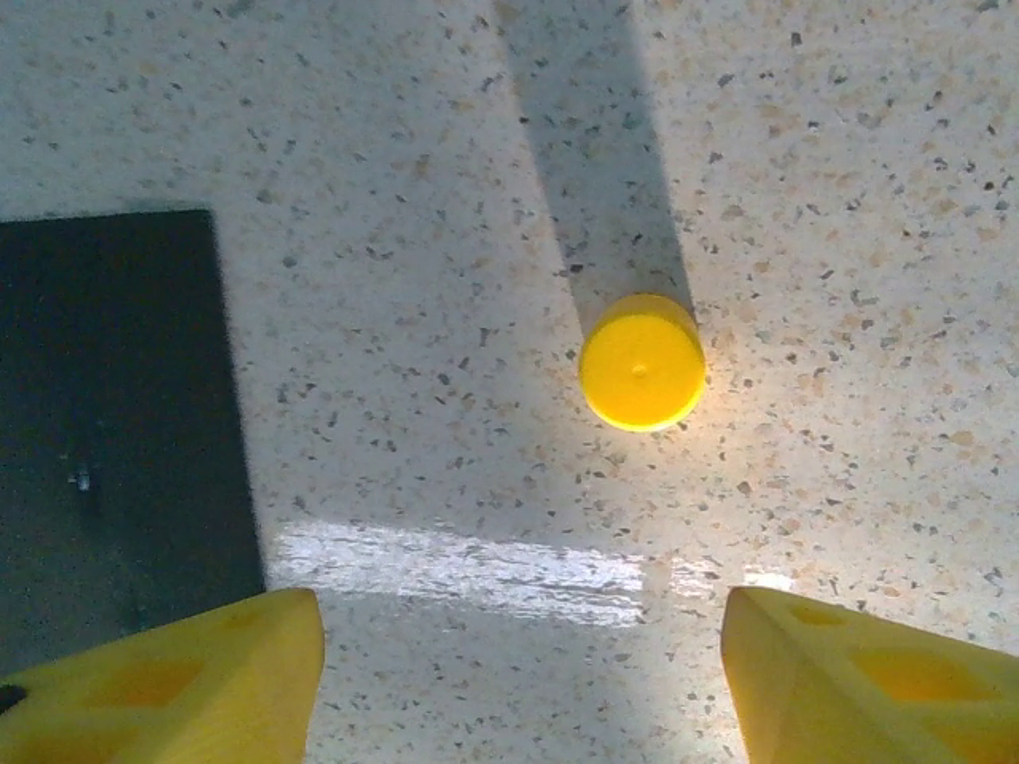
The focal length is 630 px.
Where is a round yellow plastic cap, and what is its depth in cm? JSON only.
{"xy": [642, 357], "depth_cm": 12.2}
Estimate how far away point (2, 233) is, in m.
0.179
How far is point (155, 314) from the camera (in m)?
0.173
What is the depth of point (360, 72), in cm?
14.6
